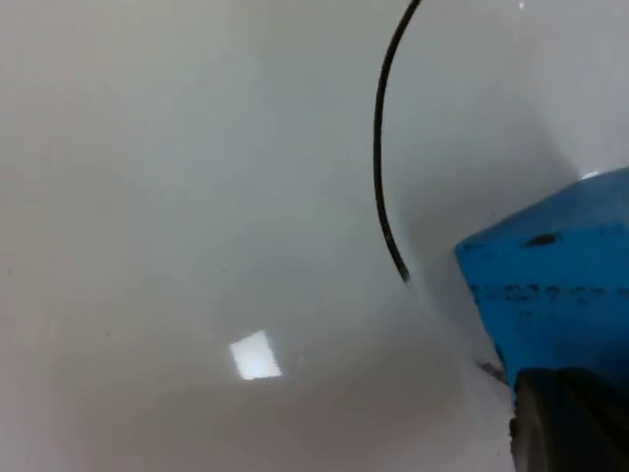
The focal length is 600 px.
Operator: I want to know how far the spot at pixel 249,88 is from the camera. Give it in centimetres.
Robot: That's 13.9 cm.
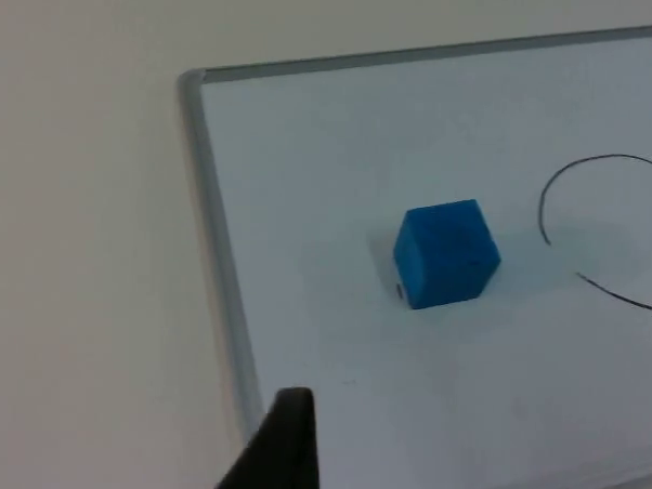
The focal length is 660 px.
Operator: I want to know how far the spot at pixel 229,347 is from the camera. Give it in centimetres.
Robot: That's 41.5 cm.
